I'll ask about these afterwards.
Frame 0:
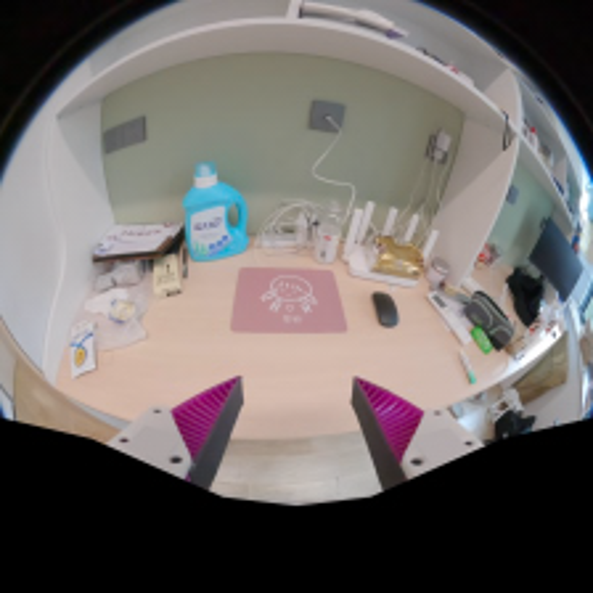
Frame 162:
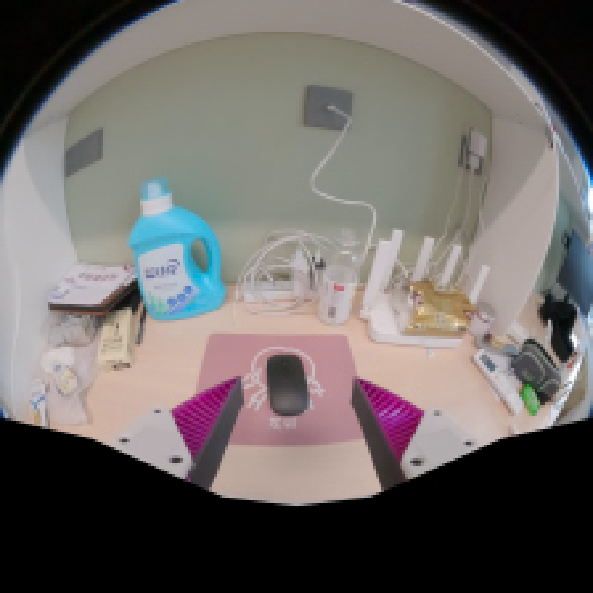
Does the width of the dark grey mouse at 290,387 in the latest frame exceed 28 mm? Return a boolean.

True

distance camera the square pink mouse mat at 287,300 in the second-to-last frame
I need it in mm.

561 mm

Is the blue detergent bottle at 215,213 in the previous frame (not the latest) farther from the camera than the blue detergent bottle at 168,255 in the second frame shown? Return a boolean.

True

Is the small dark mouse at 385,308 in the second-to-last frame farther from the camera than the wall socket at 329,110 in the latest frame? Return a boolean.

True

